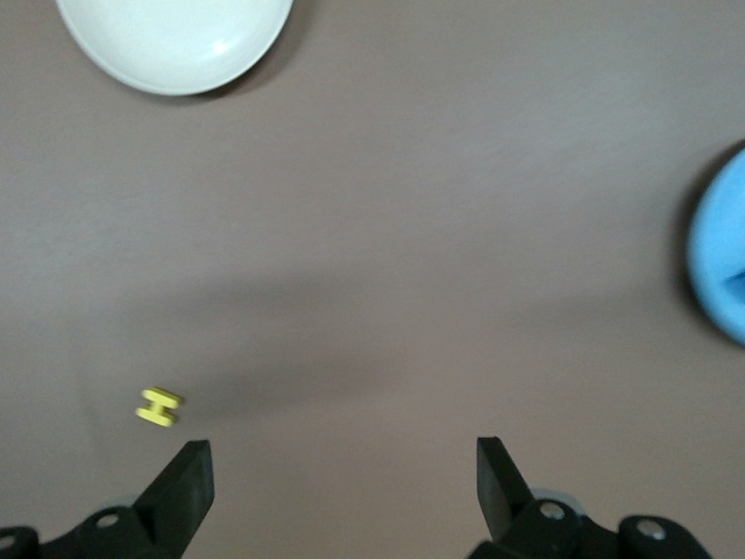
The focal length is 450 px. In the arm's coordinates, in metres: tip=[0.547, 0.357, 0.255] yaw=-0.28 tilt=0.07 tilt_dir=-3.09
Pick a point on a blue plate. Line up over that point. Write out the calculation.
Blue plate: at (717, 226)
Going straight down, the gripper lands at: (379, 308)
Offset right in the picture: about 0.291 m
Offset up in the picture: about 0.073 m
Picture right, in the arm's axes = (cos(yaw), sin(yaw)) = (cos(-0.28), sin(-0.28)) = (0.961, -0.276)
Picture up, in the arm's axes = (-sin(yaw), cos(yaw)) = (0.276, 0.961)
Move = offset right * picture right + offset up * picture up = 0.291 * (0.961, -0.276) + 0.073 * (0.276, 0.961) = (0.300, -0.010) m
Goal = tip + move = (0.547, 0.357) + (0.300, -0.010) = (0.847, 0.347) m
Length of the move = sqrt(0.300^2 + (-0.010)^2) = 0.300 m
Already lined up (within 0.02 m)? 0.300 >= 0.02, so no
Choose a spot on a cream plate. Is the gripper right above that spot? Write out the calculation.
Cream plate: at (167, 47)
Going straight down, the gripper lands at: (379, 308)
Offset right in the picture: about -0.180 m
Offset up in the picture: about 0.229 m
Picture right, in the arm's axes = (cos(yaw), sin(yaw)) = (cos(-0.28), sin(-0.28)) = (0.961, -0.276)
Picture up, in the arm's axes = (-sin(yaw), cos(yaw)) = (0.276, 0.961)
Move = offset right * picture right + offset up * picture up = -0.180 * (0.961, -0.276) + 0.229 * (0.276, 0.961) = (-0.110, 0.270) m
Goal = tip + move = (0.547, 0.357) + (-0.110, 0.270) = (0.437, 0.627) m
Length of the move = sqrt((-0.110)^2 + 0.270^2) = 0.292 m
Lined up (within 0.02 m)? 0.292 >= 0.02, so no
